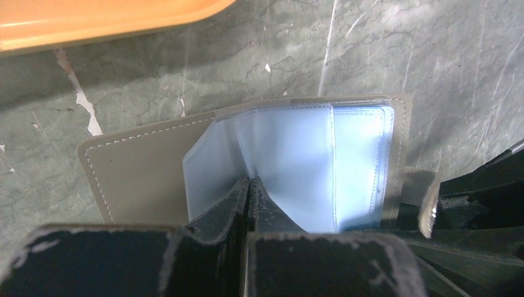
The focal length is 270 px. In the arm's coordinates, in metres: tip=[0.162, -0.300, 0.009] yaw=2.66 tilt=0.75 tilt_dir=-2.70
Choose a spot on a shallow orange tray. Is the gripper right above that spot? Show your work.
Shallow orange tray: at (42, 24)
Spot straight below the gripper: (246, 178)
Error right in the picture: about -0.079 m
Error up in the picture: about 0.075 m
Picture right, in the arm's axes = (cos(yaw), sin(yaw)) = (cos(2.66), sin(2.66)) = (-0.886, 0.463)
Picture up, in the arm's axes = (-sin(yaw), cos(yaw)) = (-0.463, -0.886)
Move = error right * picture right + error up * picture up = -0.079 * (-0.886, 0.463) + 0.075 * (-0.463, -0.886) = (0.035, -0.103) m
New position = tip + move = (0.162, -0.300) + (0.035, -0.103) = (0.197, -0.403) m
Distance to move = sqrt(0.035^2 + (-0.103)^2) = 0.109 m
Lined up (within 0.02 m)? 0.109 >= 0.02, so no
